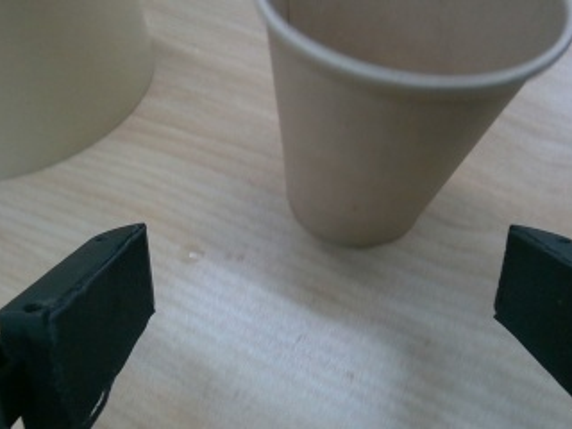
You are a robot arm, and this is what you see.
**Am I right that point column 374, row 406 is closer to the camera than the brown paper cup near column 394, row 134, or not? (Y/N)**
N

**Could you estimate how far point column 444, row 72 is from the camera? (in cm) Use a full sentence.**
Point column 444, row 72 lies at roughly 13.3 cm from the camera.

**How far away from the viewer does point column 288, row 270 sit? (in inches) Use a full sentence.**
The camera sees point column 288, row 270 at a depth of 5.5 in.

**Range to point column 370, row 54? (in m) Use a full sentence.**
Point column 370, row 54 lies at roughly 0.143 m from the camera.

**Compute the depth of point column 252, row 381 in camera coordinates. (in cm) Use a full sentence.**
The distance between the lens and point column 252, row 381 is 12.1 cm.

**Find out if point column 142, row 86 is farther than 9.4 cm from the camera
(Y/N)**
Y

